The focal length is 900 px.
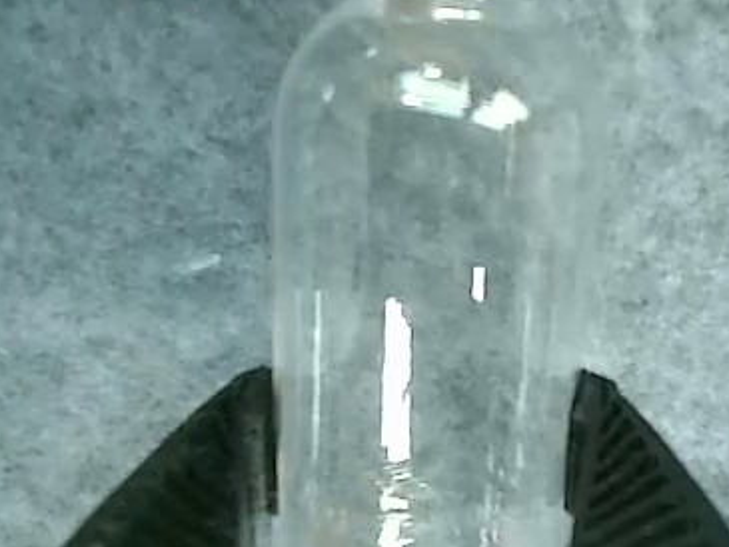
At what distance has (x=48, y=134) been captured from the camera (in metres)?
0.14

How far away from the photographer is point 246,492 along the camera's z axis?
4.07 inches

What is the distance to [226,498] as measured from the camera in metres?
0.10

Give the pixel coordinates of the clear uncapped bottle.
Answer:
(432, 216)

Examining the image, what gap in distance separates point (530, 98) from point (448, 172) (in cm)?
1.4

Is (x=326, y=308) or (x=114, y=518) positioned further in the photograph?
(x=326, y=308)

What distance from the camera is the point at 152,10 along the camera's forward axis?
12.9cm

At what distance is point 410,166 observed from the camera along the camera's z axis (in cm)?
11.9

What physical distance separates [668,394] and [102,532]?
0.278ft

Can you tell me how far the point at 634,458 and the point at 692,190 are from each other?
0.140 ft

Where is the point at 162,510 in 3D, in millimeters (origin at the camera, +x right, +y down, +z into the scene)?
(-21, 24, 97)

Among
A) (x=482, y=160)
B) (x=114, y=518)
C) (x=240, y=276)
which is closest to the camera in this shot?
(x=114, y=518)

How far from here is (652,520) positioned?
0.315 ft

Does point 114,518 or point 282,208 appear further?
point 282,208

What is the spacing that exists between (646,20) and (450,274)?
4.4 centimetres

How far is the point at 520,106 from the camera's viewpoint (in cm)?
11.6

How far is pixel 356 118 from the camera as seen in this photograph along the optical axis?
11.9cm

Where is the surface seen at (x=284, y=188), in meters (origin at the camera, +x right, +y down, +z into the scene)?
(-0.011, -0.012, 0.130)
